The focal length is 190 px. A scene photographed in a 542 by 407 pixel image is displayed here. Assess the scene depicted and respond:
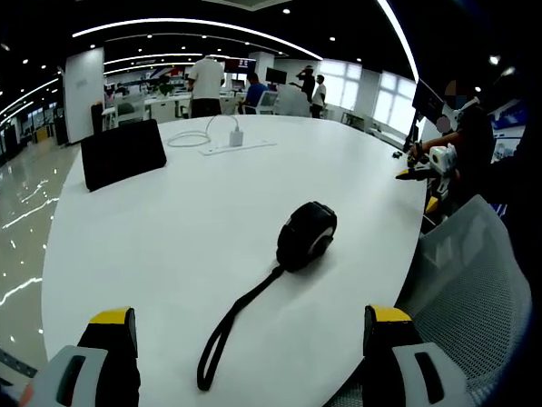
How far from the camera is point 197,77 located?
2.52 m

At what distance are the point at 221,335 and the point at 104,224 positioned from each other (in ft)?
0.92

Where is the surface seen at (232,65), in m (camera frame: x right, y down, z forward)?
(-0.772, -3.040, 3.422)

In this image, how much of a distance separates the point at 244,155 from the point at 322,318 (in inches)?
19.59

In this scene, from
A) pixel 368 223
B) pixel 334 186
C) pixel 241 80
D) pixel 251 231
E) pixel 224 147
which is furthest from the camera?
pixel 241 80

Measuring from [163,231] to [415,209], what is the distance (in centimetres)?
68.8

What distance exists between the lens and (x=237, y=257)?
0.26 m

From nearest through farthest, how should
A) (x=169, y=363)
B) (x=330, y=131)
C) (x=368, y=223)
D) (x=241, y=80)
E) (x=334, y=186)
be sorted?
1. (x=169, y=363)
2. (x=368, y=223)
3. (x=334, y=186)
4. (x=330, y=131)
5. (x=241, y=80)

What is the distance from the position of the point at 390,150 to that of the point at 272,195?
1.40m

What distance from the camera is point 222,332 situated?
17.0 cm

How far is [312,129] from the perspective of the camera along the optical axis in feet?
3.91

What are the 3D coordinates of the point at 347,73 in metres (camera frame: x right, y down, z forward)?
(2.492, -4.196, 4.843)

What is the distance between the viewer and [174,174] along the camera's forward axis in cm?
42.8

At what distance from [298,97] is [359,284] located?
1936 millimetres

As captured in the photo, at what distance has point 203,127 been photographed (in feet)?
2.75

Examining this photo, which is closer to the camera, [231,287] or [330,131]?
[231,287]

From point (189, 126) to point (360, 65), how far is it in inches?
244.40

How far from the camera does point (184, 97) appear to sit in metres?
2.68

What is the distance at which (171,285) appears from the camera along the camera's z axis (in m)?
0.20

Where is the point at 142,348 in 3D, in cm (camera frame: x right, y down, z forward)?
(-13.3, 15.1, 12.7)

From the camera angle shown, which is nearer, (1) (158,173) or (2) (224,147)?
(1) (158,173)

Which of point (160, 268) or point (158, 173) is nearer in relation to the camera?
point (160, 268)

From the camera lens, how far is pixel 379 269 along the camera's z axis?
280 millimetres
